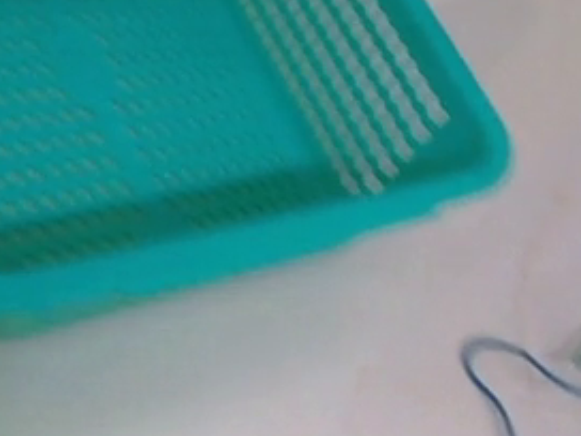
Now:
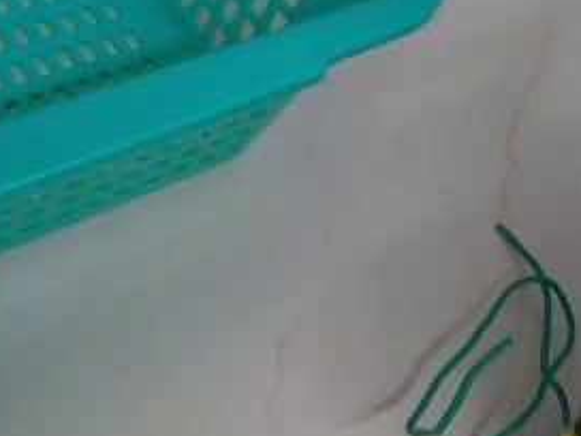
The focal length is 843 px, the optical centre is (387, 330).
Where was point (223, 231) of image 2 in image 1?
[327, 300]
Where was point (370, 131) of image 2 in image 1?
[430, 245]
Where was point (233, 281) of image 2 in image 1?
[332, 334]
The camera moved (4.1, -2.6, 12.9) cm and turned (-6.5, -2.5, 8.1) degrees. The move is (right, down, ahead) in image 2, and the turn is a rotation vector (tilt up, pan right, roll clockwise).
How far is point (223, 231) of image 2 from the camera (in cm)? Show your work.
Same point in image 1: (327, 300)
Lens distortion: small
With the camera's turn undone = (327, 300) rotated by (6.5, 2.5, -8.1) degrees = (353, 210)
Parallax in x = 353 - 223 = 130 px
Pixels from centre = 353 - 387 = -34 px
Depth = (focal length * move right - pixels from centre * move ahead) / parallax = (843 * 4.1 - (-34) * 12.9) / 130 = (3456.3 - (-438.6)) / 130 = 3894.9 / 130 = 30.0 cm
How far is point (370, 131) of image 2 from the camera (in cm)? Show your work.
Same point in image 1: (430, 245)
Lens distortion: small
With the camera's turn undone = (430, 245) rotated by (6.5, 2.5, -8.1) degrees = (448, 139)
Parallax in x = 448 - 370 = 78 px
Pixels from centre = 448 - 387 = 61 px
Depth = (focal length * move right - pixels from centre * move ahead) / parallax = (843 * 4.1 - 61 * 12.9) / 78 = (3456.3 - 786.9) / 78 = 2669.4 / 78 = 34.2 cm
